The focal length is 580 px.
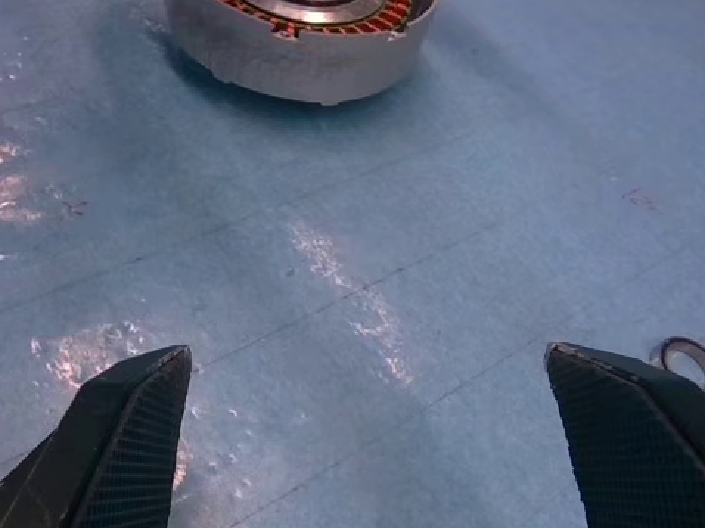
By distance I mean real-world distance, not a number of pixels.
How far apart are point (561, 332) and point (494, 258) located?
0.03 m

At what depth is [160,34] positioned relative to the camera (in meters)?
0.21

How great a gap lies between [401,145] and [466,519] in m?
0.13

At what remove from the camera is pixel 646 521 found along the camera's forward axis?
0.251 ft

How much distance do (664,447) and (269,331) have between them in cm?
10.2

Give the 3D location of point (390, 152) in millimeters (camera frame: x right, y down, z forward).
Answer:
(13, -38, 207)

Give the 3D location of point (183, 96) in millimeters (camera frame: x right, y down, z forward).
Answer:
(-58, -57, 198)

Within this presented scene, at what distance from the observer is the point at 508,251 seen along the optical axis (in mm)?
193

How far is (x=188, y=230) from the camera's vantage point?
16.7cm

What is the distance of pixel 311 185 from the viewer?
0.19 metres

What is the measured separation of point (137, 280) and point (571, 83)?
0.657 ft

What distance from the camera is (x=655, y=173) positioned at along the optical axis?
23.7 cm

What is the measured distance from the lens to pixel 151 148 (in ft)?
0.59

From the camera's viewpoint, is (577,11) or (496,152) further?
(577,11)

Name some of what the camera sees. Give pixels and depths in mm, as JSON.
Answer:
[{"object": "housing", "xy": [300, 6], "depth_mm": 194}]

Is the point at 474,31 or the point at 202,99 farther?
the point at 474,31

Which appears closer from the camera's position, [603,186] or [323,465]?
[323,465]

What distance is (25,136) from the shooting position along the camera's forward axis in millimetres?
172
